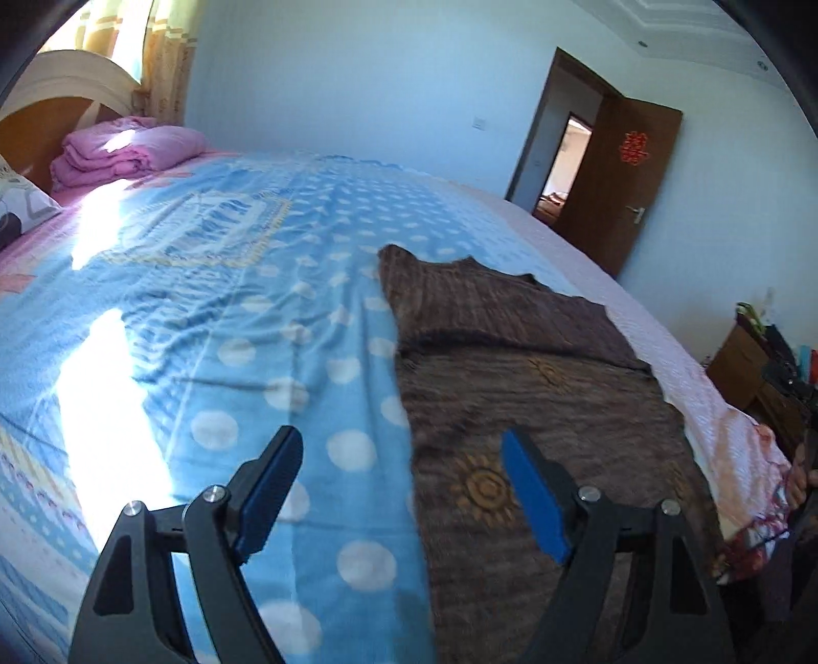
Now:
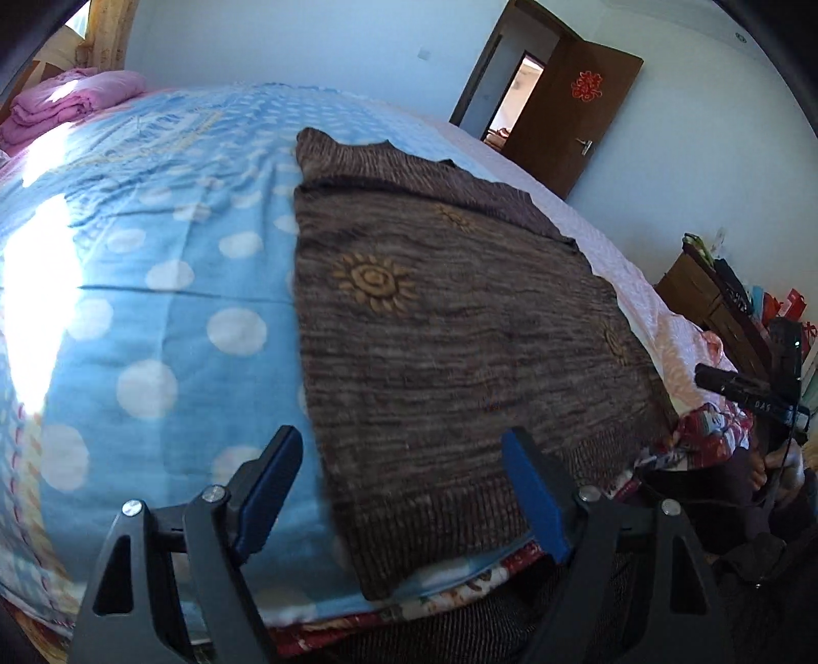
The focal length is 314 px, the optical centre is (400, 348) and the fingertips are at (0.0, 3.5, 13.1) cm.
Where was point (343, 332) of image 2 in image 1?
[464, 558]
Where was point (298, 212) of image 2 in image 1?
[404, 392]
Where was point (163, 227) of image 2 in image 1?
[258, 416]
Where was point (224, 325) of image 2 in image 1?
[354, 562]
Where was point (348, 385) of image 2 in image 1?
[468, 606]
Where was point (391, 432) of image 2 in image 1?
[498, 634]
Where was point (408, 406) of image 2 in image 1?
[512, 610]
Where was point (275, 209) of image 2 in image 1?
[377, 384]
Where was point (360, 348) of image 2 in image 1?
[477, 569]
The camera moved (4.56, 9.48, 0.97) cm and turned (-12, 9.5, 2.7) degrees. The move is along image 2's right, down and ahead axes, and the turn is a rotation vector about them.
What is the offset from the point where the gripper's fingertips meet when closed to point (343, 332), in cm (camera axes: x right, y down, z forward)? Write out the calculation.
Same point in image 1: (464, 558)
Lens distortion: too large to triangulate
Depth by eye ~ 16.8 cm
Right of the camera = (x - centre x) * depth / focal length = (343 - 400) * 16.8 / 314 = -3.0 cm
Down from the camera = (y - centre y) * depth / focal length = (332 - 348) * 16.8 / 314 = -0.9 cm
From the fingertips = (right, down, depth) - fingertips = (-3.0, -0.9, 16.8) - (0.0, 3.5, 13.1) = (-3.0, -4.4, 3.7) cm
Would the fingertips close on that exact spot? no
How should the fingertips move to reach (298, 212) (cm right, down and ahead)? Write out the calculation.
Same point in image 1: (404, 392)
Lens distortion: too large to triangulate
Depth by eye ~ 22.7 cm
Right of the camera ~ -8.2 cm
Down from the camera ~ -11.0 cm
From the fingertips = (right, down, depth) - fingertips = (-8.2, -11.0, 22.7) - (0.0, 3.5, 13.1) = (-8.2, -14.5, 9.6) cm
Would the fingertips close on that exact spot? no
